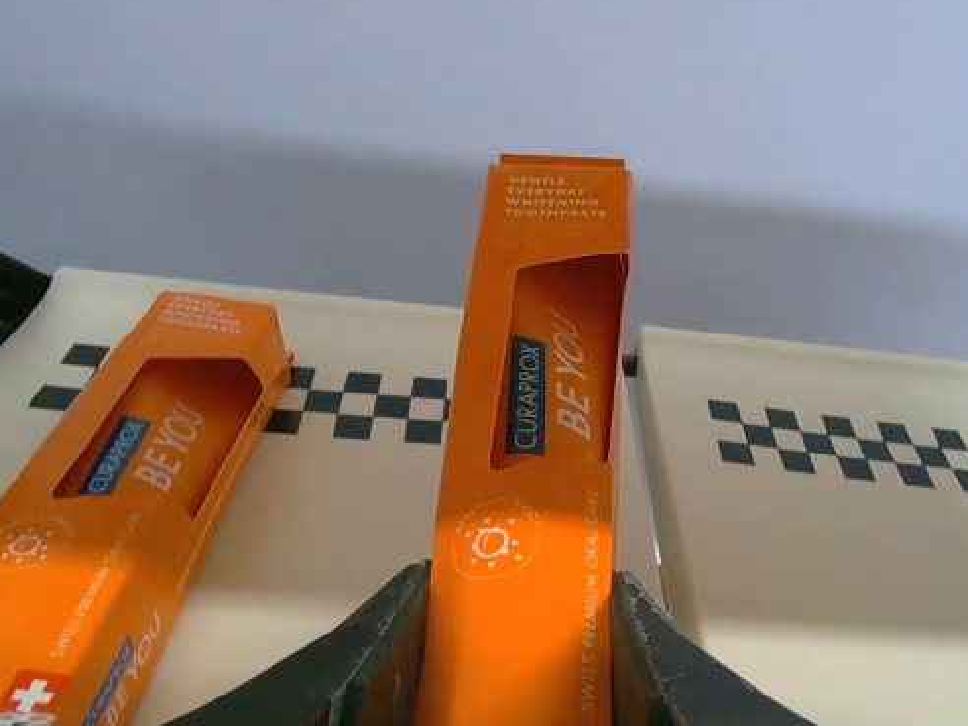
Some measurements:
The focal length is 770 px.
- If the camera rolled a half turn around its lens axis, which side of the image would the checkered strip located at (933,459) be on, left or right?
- Left
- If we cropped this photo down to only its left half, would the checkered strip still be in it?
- No
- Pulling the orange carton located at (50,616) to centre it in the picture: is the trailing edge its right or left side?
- Left
